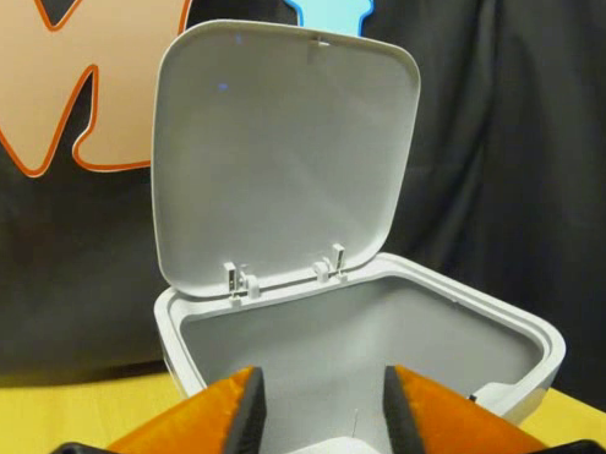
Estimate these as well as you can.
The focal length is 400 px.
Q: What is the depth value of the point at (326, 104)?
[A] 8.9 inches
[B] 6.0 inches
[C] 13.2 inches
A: A
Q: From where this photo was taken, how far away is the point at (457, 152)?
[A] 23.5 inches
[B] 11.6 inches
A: A
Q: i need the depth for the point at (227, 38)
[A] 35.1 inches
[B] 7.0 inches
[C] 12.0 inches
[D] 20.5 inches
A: B
